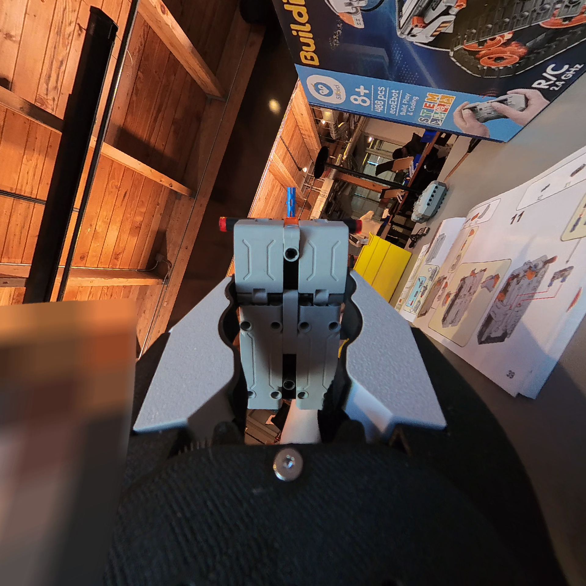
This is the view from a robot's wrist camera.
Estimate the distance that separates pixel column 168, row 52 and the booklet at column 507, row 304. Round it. 370 cm.
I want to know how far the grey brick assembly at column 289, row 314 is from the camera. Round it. 13 cm.
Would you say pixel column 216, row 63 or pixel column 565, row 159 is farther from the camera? Pixel column 216, row 63.
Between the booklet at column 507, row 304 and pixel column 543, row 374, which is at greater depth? The booklet at column 507, row 304.
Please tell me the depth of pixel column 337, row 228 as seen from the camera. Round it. 12 cm.
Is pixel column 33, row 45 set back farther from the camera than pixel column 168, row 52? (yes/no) No.
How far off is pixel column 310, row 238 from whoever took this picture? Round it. 12 cm.
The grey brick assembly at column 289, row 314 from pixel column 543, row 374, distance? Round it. 10 cm.
